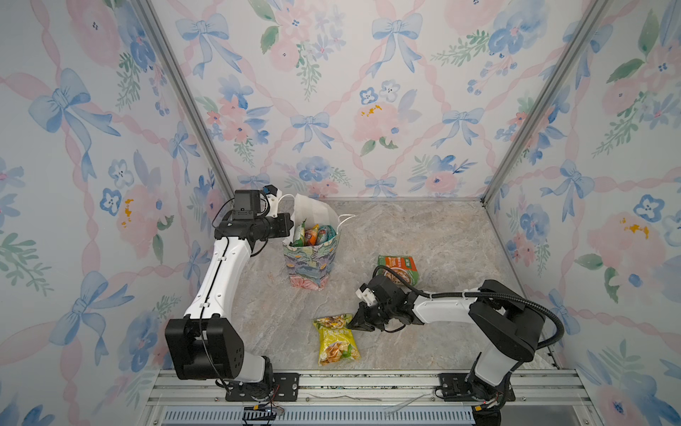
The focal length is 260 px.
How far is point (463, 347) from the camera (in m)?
0.828
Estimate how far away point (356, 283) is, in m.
0.966
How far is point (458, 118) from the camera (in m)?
0.977
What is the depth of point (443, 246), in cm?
106.9
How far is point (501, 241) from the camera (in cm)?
114.5
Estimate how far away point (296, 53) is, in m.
0.815
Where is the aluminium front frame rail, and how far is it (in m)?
(546, 388), 0.771 m
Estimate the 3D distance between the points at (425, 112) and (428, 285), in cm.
63.0
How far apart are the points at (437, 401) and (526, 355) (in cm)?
39.1
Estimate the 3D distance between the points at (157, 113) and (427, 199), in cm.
107.9
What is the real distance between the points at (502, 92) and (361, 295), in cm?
83.2
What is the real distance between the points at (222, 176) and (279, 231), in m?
0.575
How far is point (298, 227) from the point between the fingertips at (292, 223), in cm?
5.8
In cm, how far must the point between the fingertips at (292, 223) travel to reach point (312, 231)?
9.6
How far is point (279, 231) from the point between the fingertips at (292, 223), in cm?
10.5
